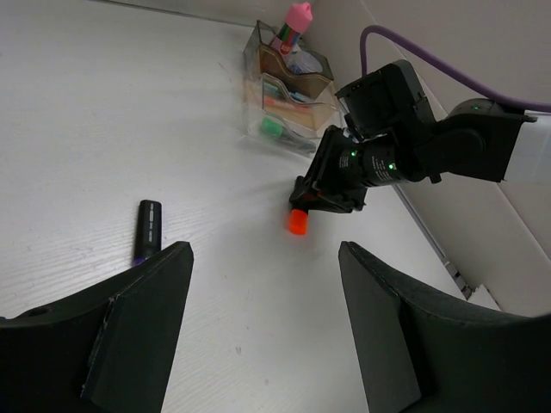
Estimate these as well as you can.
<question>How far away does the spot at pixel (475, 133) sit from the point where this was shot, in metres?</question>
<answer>0.284 m</answer>
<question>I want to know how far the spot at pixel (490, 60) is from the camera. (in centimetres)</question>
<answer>58.0 cm</answer>
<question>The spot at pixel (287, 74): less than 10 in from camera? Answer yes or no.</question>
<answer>no</answer>
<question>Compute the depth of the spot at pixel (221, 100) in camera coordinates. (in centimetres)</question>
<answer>54.3 cm</answer>
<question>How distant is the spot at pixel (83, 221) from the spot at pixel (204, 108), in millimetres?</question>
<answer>254 mm</answer>
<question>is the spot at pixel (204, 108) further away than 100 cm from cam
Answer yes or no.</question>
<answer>no</answer>
